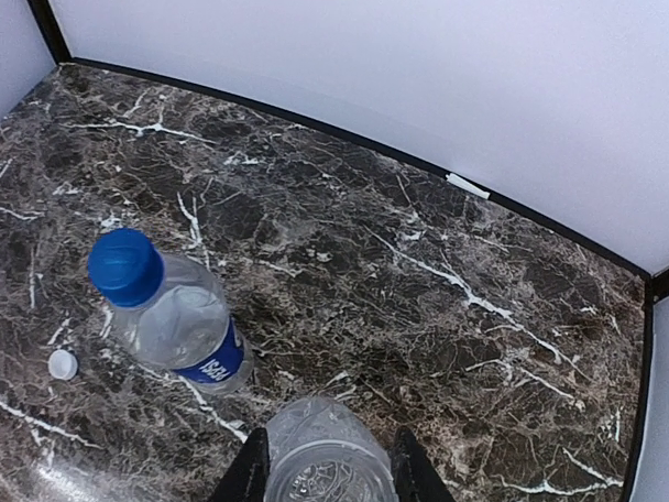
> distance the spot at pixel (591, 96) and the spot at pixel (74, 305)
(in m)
0.613m
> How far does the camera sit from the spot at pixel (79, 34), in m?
0.527m
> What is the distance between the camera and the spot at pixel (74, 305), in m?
0.351m
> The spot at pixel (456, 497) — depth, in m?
0.301m
